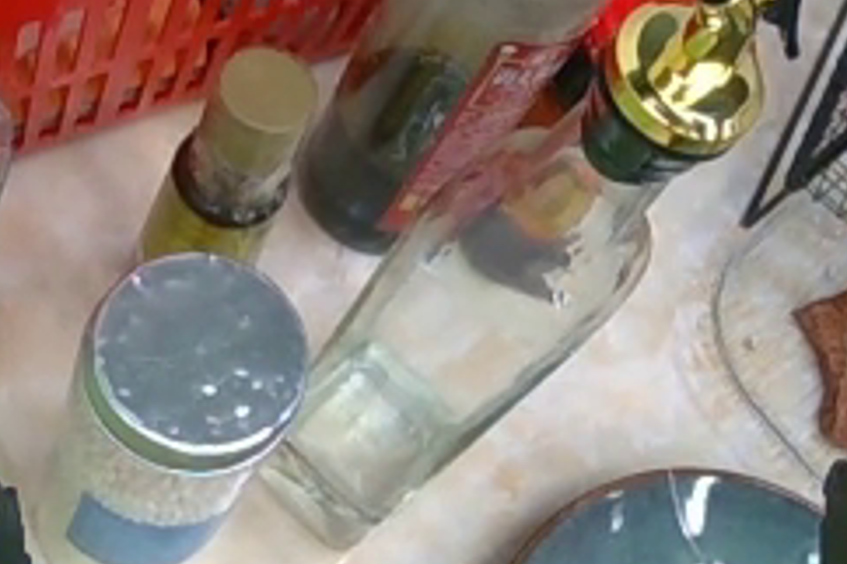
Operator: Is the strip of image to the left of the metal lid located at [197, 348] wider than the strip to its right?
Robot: no
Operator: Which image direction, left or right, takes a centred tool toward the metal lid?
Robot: left
